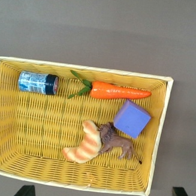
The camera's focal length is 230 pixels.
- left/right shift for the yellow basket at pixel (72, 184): Left: 4.1 inches.
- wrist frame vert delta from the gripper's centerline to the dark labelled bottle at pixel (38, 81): Up: 3.0 inches.
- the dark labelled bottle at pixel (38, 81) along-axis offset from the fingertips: 14.4 inches.
